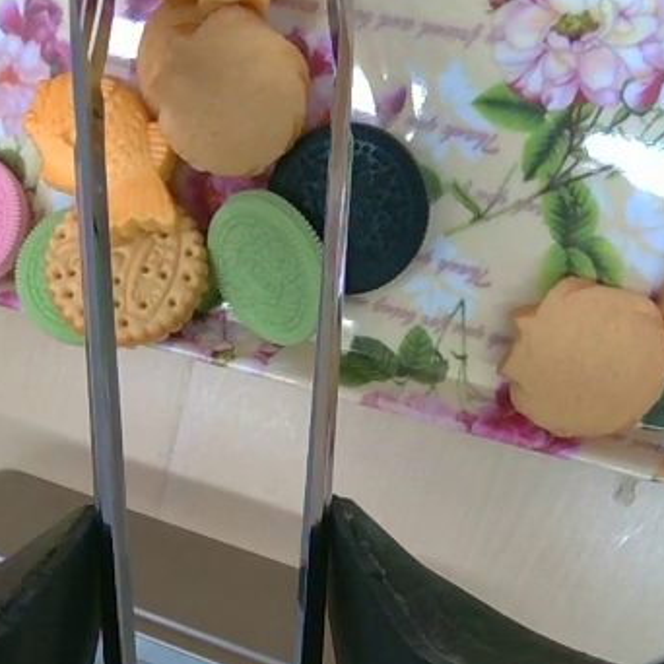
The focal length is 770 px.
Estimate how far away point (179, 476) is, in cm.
27.0
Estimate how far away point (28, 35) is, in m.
0.236
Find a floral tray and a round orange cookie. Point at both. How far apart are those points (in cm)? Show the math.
Floral tray: pixel (602, 107), depth: about 19.3 cm
Round orange cookie: pixel (591, 364), depth: about 19.7 cm
Gap in the image plane: about 6.5 cm
Depth gap = 19.7 - 19.3 = 0.4 cm
Straight-line distance = sqrt(gap in the image plane^2 + depth gap^2) = sqrt(6.5^2 + 0.4^2) = 6.5 cm
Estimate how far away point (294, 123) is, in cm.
19.7
